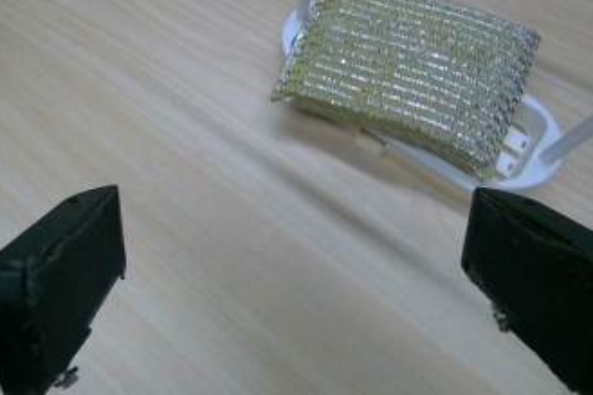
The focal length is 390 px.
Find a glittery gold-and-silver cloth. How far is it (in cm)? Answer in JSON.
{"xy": [408, 65], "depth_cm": 21.3}
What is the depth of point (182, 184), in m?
0.231
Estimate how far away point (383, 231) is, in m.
0.214
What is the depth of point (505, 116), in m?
0.206
